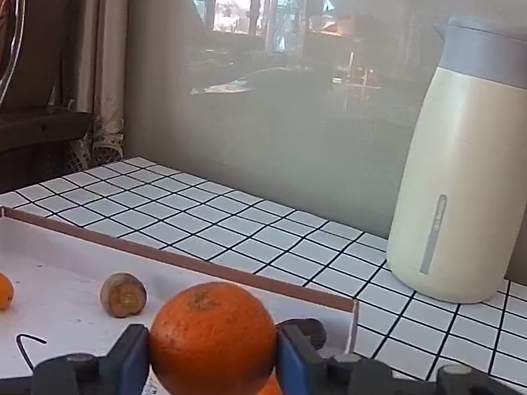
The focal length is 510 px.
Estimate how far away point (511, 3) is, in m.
0.47
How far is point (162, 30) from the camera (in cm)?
76.9
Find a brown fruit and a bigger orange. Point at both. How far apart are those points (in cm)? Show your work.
Brown fruit: pixel (121, 293), depth: about 39.2 cm
Bigger orange: pixel (212, 336), depth: about 13.3 cm
Difference across the image: about 7.6 cm
Depth difference = 39.2 - 13.3 = 25.9 cm
Distance = sqrt(difference across the image^2 + depth difference^2) = sqrt(7.6^2 + 25.9^2) = 27.0 cm
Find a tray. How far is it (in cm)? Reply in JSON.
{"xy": [56, 265], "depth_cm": 45.5}
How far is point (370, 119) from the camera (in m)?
0.61
